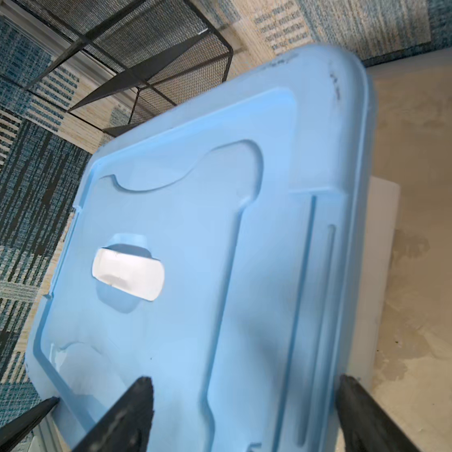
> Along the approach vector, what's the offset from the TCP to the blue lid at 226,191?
90 millimeters
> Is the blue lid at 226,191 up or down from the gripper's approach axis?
up
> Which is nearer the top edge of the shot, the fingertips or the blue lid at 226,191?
the blue lid at 226,191
